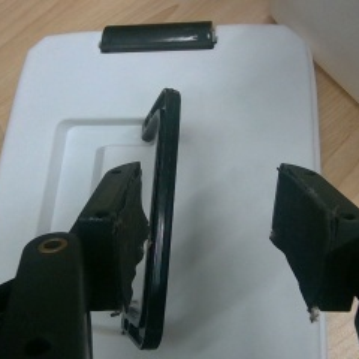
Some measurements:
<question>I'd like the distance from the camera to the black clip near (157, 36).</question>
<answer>7.5 in</answer>
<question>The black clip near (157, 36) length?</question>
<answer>2.7 in</answer>
